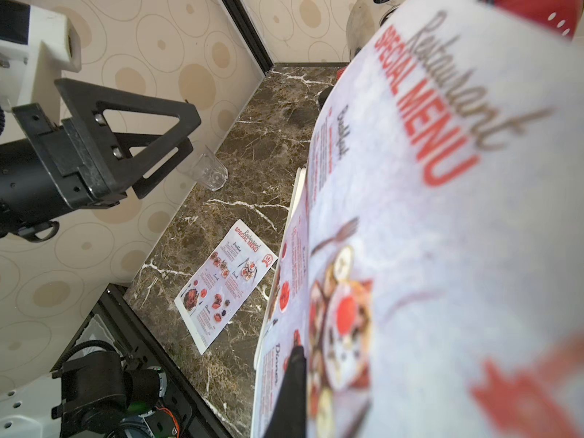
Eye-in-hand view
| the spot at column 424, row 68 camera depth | 6 centimetres. |
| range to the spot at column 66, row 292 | 59 centimetres. |
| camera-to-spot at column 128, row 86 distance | 56 centimetres. |
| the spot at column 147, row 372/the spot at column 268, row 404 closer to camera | The spot at column 268, row 404. |
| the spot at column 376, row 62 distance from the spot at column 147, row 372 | 54 centimetres. |
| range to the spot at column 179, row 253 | 59 centimetres. |
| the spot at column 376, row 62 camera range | 8 centimetres. |
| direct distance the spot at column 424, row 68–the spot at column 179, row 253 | 61 centimetres. |
